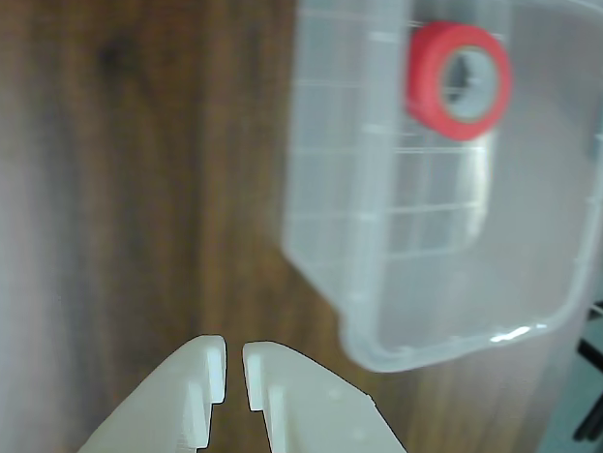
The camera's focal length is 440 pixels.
more distant of the point at (499, 137) / the point at (498, 79) ... The point at (499, 137)
estimated depth of the point at (413, 196) ... 10.8 inches
distance between the point at (291, 31) and the point at (499, 137) ... 6.5 inches
closer one (the point at (532, 51), the point at (291, 31)) ... The point at (291, 31)
d(the point at (413, 196), the point at (285, 114)) ... 3.9 inches
measured depth of the point at (285, 114) ... 9.2 inches
straight-line distance the point at (532, 51) to the point at (465, 110) ... 3.4 inches
the point at (465, 110) z distance from camera ... 9.4 inches
